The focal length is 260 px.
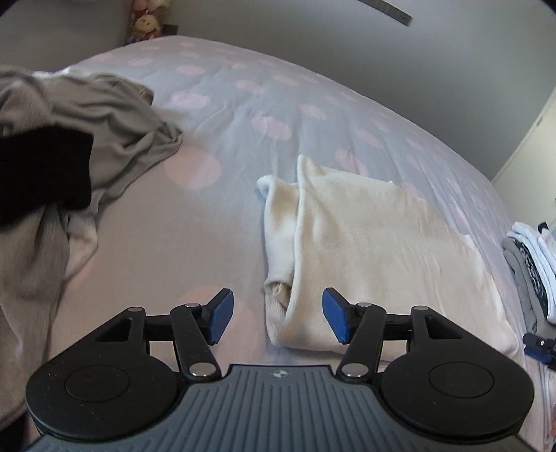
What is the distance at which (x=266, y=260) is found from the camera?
0.794ft

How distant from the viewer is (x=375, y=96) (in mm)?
1595

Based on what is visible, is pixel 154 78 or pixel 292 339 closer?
pixel 292 339

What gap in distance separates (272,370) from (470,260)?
0.481 meters

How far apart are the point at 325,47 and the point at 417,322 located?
6.127ft

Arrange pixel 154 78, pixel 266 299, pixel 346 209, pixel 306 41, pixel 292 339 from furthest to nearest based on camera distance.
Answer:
1. pixel 306 41
2. pixel 154 78
3. pixel 346 209
4. pixel 266 299
5. pixel 292 339

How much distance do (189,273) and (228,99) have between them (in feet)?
1.196

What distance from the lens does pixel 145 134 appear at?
26.8 cm

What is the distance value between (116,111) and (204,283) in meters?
0.222

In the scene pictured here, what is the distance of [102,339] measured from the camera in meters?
0.067

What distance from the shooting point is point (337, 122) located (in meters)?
0.547

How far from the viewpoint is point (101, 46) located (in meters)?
1.094

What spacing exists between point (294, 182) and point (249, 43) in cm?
169.6

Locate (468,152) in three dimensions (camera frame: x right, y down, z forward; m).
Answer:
(1.631, -0.677, 1.724)

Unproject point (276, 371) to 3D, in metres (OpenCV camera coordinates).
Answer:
(-0.001, 0.036, 0.060)

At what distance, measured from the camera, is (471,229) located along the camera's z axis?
0.478 meters

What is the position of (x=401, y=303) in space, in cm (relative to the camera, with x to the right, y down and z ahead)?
(13.2, 7.8, 25.1)

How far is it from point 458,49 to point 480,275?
1879 millimetres

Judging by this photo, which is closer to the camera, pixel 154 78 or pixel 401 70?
pixel 154 78

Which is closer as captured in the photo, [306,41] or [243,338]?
[243,338]

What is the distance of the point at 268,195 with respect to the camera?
10.98 inches

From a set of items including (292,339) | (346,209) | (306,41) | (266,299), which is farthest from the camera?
(306,41)

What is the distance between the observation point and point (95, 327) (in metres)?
0.146
